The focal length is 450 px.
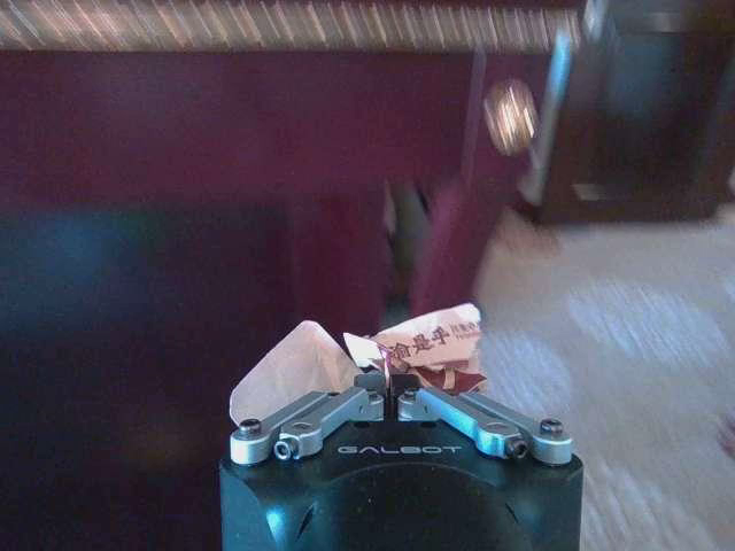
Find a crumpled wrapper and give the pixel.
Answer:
[417,349]

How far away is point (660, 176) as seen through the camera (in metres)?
1.65

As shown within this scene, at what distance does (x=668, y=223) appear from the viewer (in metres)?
1.72

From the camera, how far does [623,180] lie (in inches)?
64.31

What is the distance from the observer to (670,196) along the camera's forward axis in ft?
5.51
